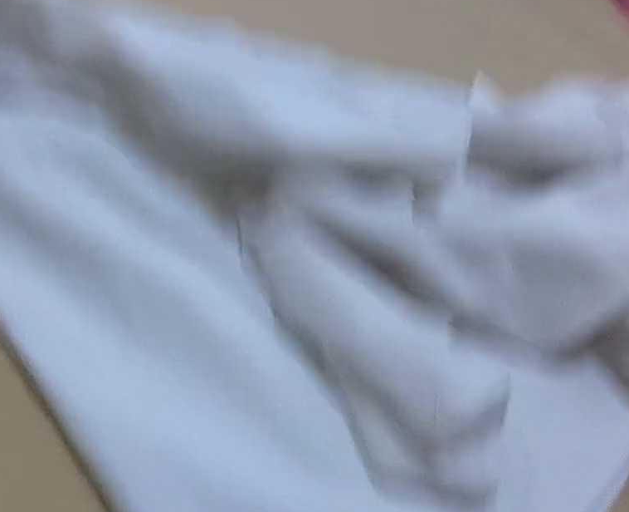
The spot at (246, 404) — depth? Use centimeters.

About 19.5 centimeters.

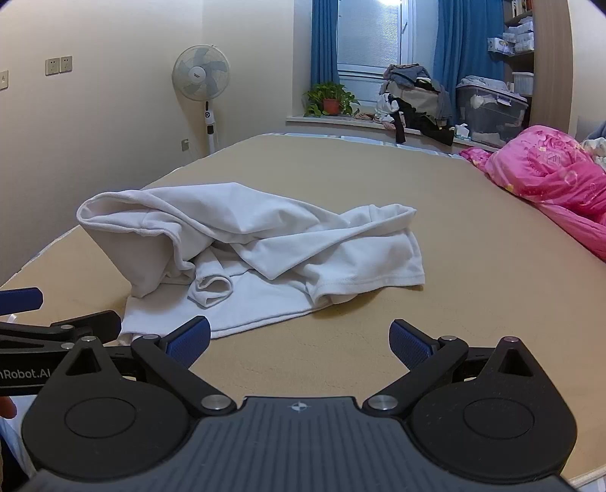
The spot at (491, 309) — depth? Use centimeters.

About 35.8 centimeters.

